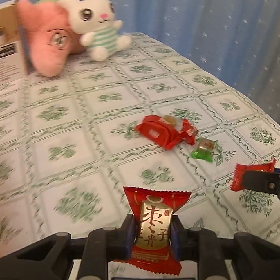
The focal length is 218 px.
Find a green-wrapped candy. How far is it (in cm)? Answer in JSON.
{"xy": [204, 149], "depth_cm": 28.8}
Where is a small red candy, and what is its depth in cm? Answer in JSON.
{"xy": [239, 175], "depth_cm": 22.0}
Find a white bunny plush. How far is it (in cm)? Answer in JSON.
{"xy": [98, 24], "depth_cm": 39.0}
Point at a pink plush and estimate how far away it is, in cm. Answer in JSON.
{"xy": [48, 44], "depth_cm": 37.8}
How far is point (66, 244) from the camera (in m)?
0.086
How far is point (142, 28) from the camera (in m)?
0.659
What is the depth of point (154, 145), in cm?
30.1
